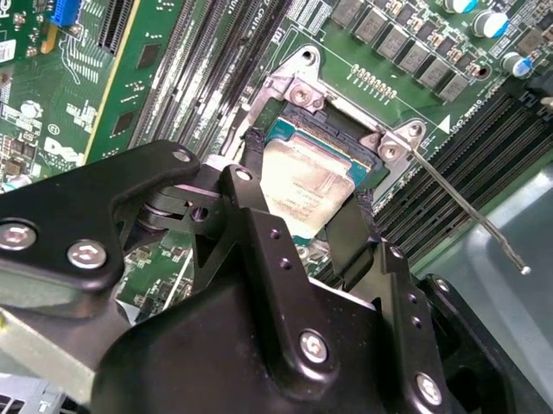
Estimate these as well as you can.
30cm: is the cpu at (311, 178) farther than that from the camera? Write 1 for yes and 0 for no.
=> 0
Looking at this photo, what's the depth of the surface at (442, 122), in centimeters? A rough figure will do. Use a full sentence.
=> The surface at (442, 122) lies at roughly 15cm from the camera.
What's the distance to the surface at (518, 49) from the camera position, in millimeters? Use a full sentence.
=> The surface at (518, 49) has a depth from the camera of 128mm.
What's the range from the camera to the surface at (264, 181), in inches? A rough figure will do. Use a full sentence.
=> The z-distance from the camera to the surface at (264, 181) is 6in.
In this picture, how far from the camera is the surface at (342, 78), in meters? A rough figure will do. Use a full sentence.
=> From the viewpoint of this photo, the surface at (342, 78) is 0.14m away.
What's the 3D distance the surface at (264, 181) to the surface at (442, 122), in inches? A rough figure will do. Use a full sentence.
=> Measured in 3D, the distance from the surface at (264, 181) to the surface at (442, 122) is 3in.
